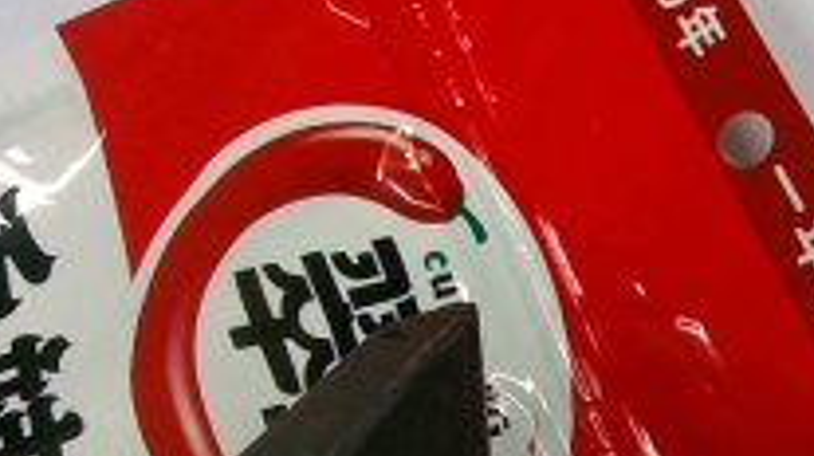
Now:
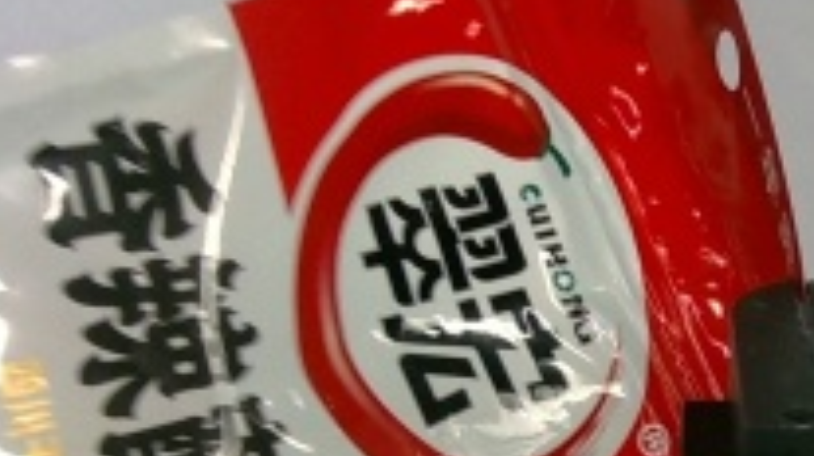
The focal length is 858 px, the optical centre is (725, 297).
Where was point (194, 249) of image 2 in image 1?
[19, 330]
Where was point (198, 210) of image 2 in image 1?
[28, 283]
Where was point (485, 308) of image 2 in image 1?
hidden
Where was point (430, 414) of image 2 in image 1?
out of view
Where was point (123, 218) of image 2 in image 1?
out of view
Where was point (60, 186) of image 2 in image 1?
out of view
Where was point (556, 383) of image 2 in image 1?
out of view
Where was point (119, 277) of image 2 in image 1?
out of view
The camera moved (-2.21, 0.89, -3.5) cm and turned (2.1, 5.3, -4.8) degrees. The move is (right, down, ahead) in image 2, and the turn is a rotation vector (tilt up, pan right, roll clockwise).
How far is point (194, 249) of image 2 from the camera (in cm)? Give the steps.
Same point in image 1: (19, 330)
Lens distortion: too large to triangulate
Estimated depth ≈ 15.1 cm
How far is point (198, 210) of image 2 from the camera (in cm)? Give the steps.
Same point in image 1: (28, 283)
Lens distortion: too large to triangulate
Estimated depth ≈ 15.4 cm
